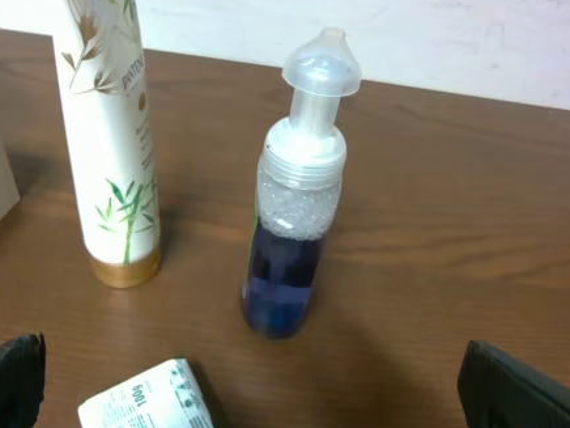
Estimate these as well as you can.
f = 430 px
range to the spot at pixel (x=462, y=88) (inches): 24.1
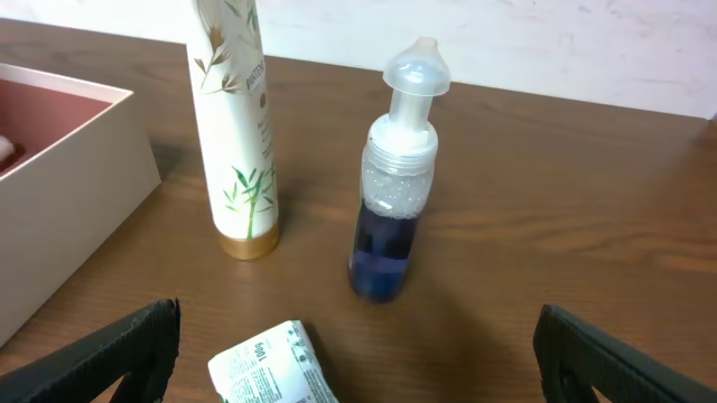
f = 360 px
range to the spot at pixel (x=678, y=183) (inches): 17.3
